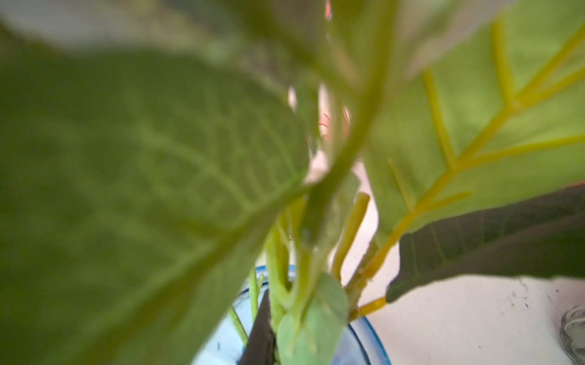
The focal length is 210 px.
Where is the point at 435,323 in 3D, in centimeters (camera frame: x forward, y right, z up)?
(27.2, 20.7, -17.7)

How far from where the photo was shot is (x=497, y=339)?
256 millimetres

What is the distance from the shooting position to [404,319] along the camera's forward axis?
0.278 m

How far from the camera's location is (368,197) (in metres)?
0.078

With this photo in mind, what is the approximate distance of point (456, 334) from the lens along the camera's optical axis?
0.263m

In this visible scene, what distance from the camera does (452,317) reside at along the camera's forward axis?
10.82 inches

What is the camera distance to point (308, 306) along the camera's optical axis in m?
0.069

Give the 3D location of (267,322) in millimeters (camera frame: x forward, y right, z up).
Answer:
(70, -4, -45)

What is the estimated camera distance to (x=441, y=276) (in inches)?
3.17

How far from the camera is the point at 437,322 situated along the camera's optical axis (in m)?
0.273

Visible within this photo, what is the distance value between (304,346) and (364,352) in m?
0.052

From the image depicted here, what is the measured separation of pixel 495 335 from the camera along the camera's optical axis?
0.258 metres

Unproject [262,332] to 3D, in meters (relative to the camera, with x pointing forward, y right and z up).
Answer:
(0.066, -0.006, -0.046)
